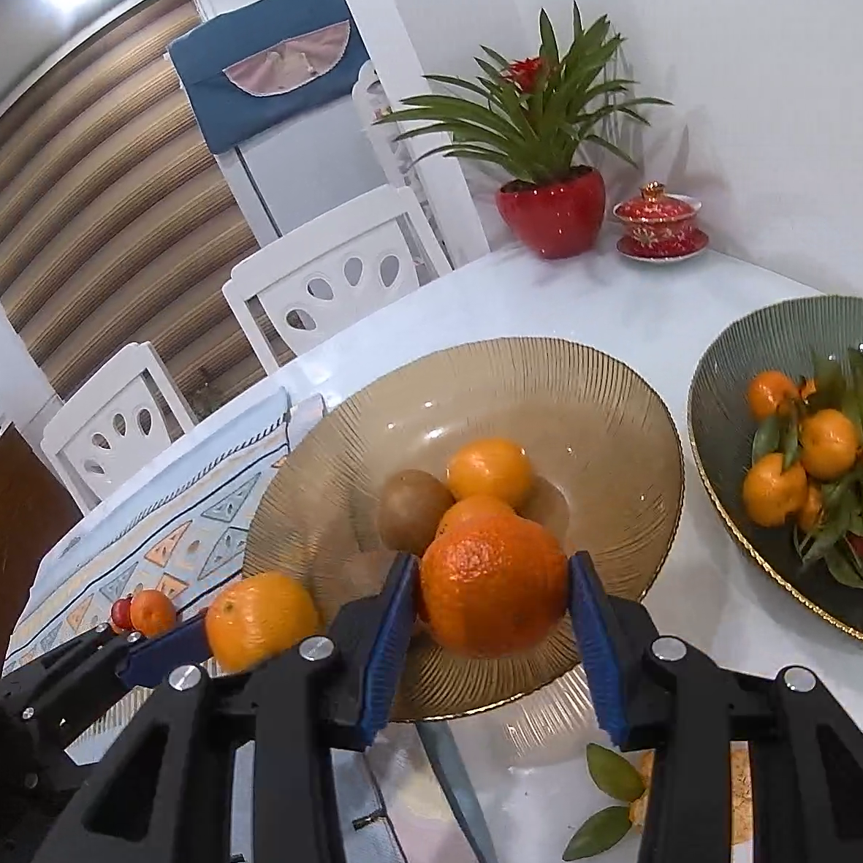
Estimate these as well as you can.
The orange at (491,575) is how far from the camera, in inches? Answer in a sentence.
Along the camera's viewing axis, the orange at (491,575) is 4.1 inches out.
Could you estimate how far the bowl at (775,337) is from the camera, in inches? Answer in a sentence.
Measured from the camera, the bowl at (775,337) is 10.2 inches away.
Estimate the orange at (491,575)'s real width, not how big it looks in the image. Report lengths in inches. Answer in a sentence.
The span of the orange at (491,575) from edge to edge is 1.4 inches.
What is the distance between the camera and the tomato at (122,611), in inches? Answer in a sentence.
The tomato at (122,611) appears at a camera distance of 12.5 inches.
